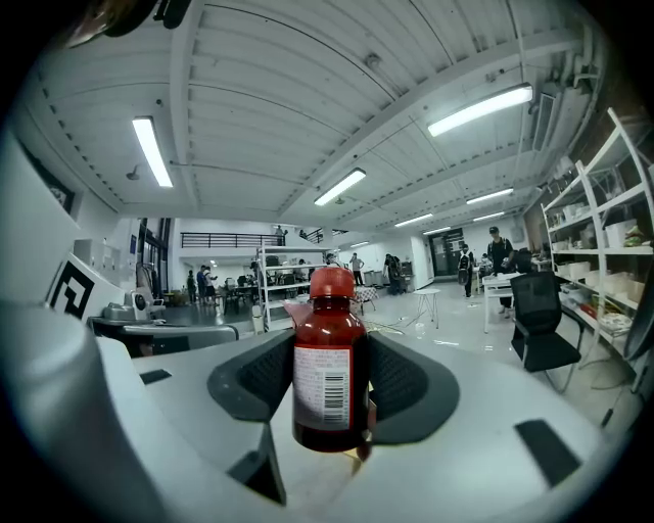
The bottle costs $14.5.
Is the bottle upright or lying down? Upright
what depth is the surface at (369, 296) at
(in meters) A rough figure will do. Its depth is about 4.0 metres.
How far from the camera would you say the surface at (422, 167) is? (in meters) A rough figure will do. That's 2.4 metres.
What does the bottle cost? The bottle costs $14.5.
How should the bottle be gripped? Gently around its body, kept upright
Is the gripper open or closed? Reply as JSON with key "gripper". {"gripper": "open"}
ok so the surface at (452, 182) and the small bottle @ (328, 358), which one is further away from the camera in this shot The surface at (452, 182) is farther.
